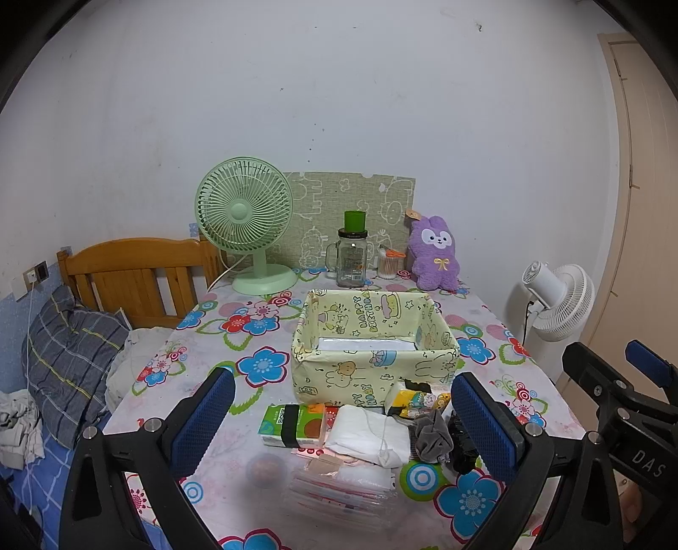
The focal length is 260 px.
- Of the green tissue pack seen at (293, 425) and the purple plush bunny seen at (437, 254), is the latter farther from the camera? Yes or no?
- Yes
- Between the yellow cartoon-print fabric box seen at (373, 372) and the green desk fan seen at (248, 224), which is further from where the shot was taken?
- The green desk fan lies farther out.
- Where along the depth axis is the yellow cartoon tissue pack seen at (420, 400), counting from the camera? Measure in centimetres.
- The yellow cartoon tissue pack seen at (420, 400) sits about 27.6 cm away.
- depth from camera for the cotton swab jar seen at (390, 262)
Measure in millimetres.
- It's roughly 699 mm from the lens.
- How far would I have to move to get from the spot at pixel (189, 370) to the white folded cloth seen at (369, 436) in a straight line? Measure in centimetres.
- I get 30.1 cm.
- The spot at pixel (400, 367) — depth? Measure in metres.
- 0.286 m from the camera.
